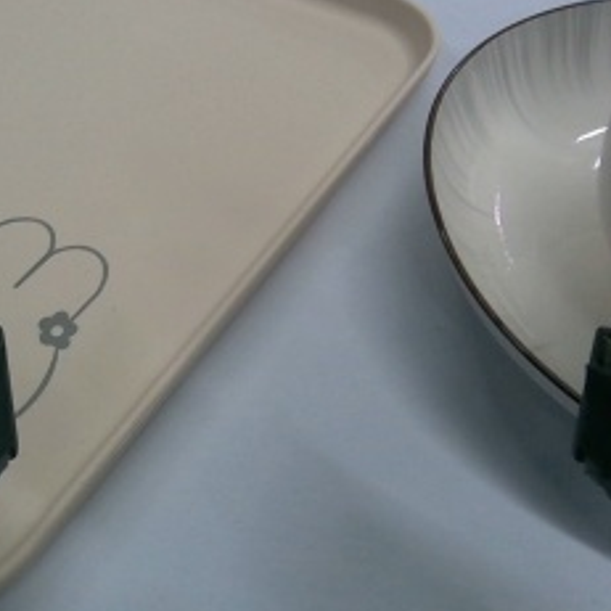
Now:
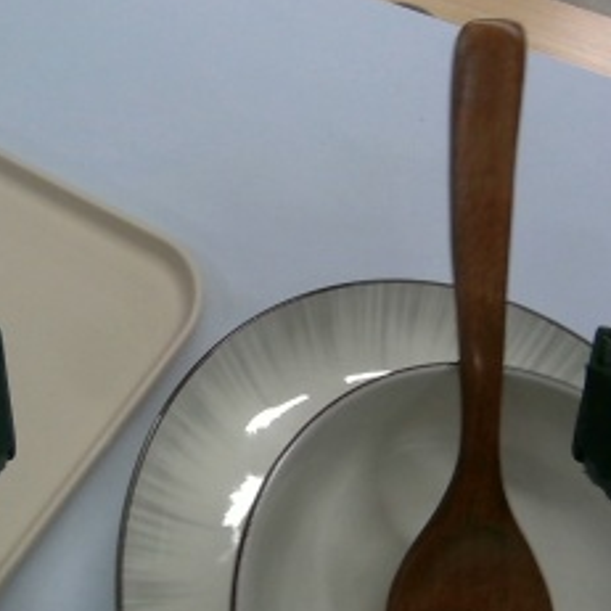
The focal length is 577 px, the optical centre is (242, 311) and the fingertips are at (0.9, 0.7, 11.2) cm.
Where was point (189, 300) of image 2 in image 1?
[418, 48]
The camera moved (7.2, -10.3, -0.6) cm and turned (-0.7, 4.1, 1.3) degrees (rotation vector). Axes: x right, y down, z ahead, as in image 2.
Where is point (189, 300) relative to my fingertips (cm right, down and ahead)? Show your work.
Same point in image 1: (418, 48)
Lens distortion: small
Without the rotation = (418, 48) rotated by (0.7, -4.1, -1.3) degrees = (369, 41)
Parallax in y = 41 − 300 = -259 px
Pixels from centre = 41 − 311 = -270 px
Depth = (focal length × move down − pixels from centre × move ahead) / parallax = (577 × (-10.3) − (-270) × (-0.6)) / (-259) = (-5943.1 − 162) / (-259) = -6105.1 / (-259) = 23.6 cm
Right of the camera = (x − centre x) × depth / focal length = (189 − 242) × 23.6 / 577 = -2.2 cm
Down from the camera = (y − centre y) × depth / focal length = (300 − 311) × 23.6 / 577 = -0.4 cm
From the fingertips = (right, down, depth) − fingertips = (-2.2, -0.4, 23.6) − (0.9, 0.7, 11.2) = (-3.1, -1.1, 12.4) cm
Would the fingertips close on that exact spot? no
